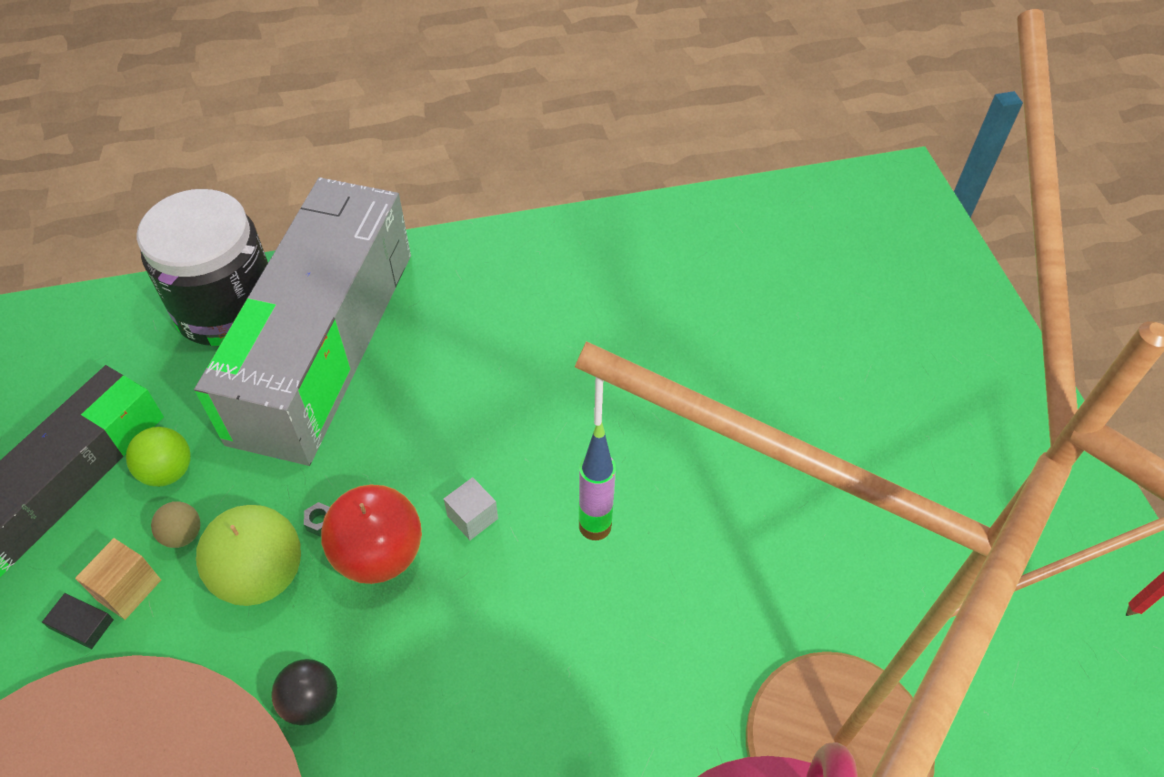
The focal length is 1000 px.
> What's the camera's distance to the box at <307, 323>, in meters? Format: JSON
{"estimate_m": 0.722}
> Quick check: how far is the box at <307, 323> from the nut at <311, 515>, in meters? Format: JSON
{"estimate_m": 0.137}
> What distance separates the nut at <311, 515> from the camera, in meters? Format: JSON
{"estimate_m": 0.710}
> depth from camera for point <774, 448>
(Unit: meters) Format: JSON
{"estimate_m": 0.385}
